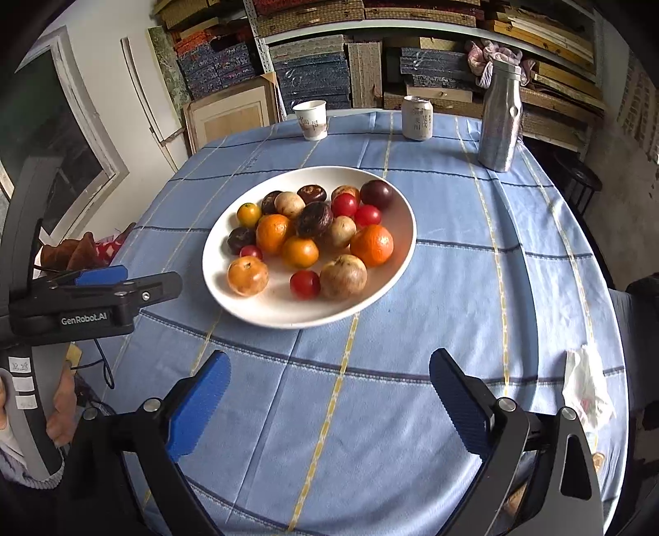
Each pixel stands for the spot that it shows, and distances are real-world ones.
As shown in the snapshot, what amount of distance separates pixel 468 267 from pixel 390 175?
206mm

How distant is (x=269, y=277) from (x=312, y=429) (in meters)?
0.17

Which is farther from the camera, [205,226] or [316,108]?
[316,108]

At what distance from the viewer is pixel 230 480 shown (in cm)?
16.7

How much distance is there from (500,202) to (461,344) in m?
0.24

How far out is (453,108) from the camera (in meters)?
0.97

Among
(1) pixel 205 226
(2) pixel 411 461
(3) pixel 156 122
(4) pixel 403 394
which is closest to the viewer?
(2) pixel 411 461

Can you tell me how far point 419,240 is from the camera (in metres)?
0.29

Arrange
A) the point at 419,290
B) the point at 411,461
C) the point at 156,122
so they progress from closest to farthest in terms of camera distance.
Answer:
the point at 411,461 < the point at 419,290 < the point at 156,122

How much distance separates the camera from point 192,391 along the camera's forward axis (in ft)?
0.25

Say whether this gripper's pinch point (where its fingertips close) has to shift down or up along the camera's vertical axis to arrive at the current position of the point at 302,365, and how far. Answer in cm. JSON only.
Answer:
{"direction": "down", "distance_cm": 4.4}

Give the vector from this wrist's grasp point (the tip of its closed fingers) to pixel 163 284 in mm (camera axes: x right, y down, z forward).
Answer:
(-110, -34, 9)

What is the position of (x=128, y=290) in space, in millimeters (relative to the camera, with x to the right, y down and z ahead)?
(-111, 5, 106)

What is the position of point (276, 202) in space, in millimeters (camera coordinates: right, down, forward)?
(-68, -97, 300)

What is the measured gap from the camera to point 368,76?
98.4 cm

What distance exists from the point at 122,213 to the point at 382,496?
4.982 feet

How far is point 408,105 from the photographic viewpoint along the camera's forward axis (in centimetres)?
39.2

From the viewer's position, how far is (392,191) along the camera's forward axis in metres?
0.30

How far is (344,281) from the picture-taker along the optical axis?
223mm

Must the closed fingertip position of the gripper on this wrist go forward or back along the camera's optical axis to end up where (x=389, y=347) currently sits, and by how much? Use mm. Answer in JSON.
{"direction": "forward", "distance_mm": 98}

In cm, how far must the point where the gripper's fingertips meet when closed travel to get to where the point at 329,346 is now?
11.0

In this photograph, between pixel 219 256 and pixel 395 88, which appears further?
pixel 395 88

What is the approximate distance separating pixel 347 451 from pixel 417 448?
0.06m

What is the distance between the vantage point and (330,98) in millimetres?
1121

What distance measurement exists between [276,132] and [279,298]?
0.51m

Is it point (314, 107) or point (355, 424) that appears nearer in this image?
point (355, 424)

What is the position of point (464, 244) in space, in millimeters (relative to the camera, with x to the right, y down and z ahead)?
(163, -45, 279)
